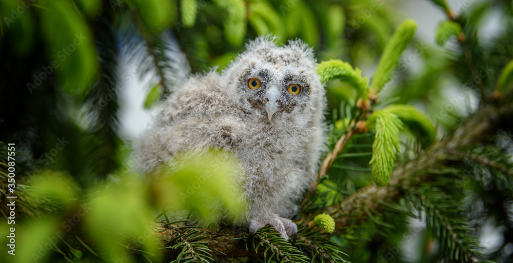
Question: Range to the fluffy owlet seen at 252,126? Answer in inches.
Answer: 12.5 in

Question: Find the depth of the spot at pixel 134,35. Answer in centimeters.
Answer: 40.7 cm

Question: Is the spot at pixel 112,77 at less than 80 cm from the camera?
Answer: Yes

